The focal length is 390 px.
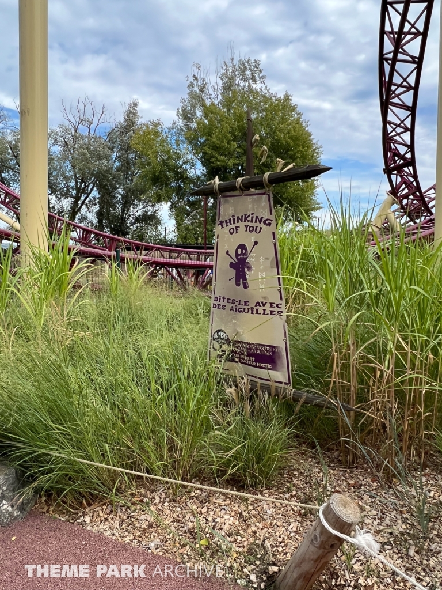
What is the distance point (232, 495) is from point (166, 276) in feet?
20.1

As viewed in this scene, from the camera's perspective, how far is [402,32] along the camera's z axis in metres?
11.4

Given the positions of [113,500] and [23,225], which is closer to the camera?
[113,500]

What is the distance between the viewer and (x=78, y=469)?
1.81 metres

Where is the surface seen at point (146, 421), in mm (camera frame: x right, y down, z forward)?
(-365, 618, 1885)

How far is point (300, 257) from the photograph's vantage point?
11.1 ft

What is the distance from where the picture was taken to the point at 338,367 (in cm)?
202

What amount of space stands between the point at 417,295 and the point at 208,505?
1.43 meters

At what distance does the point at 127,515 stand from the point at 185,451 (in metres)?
0.36

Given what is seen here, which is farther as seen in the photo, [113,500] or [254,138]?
[254,138]

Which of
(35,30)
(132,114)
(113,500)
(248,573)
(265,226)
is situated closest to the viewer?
(248,573)

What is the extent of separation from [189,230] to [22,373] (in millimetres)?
18230

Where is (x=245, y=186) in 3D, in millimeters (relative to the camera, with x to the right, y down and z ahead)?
(141, -623, 2225)

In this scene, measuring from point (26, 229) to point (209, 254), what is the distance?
18.6 feet

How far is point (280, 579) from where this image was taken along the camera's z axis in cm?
136

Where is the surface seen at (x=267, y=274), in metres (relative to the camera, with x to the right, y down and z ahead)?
(0.26, -0.12, 2.17)

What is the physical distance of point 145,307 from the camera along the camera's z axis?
12.3 ft

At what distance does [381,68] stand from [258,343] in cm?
1394

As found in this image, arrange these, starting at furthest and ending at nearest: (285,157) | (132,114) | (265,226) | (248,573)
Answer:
1. (132,114)
2. (285,157)
3. (265,226)
4. (248,573)

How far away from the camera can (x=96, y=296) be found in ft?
13.2

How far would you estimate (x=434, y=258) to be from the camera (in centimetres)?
222

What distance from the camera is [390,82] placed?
1285cm

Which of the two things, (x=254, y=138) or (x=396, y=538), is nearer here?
(x=396, y=538)
